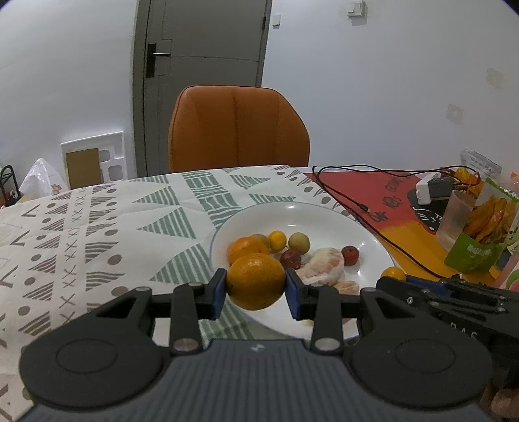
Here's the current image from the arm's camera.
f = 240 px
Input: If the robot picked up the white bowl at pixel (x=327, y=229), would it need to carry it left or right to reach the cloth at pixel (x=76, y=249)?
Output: left
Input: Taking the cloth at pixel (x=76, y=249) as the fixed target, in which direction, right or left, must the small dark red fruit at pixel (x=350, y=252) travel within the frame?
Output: left
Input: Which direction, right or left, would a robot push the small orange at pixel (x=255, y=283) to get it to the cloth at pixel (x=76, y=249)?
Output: left
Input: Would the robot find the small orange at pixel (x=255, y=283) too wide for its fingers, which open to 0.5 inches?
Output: yes
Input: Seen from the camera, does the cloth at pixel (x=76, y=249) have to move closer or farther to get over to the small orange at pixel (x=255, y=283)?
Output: closer
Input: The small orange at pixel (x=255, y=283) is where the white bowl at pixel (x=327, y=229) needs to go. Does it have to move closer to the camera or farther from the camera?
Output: closer
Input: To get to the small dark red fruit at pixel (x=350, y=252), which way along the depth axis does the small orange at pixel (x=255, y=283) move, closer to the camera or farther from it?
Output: farther
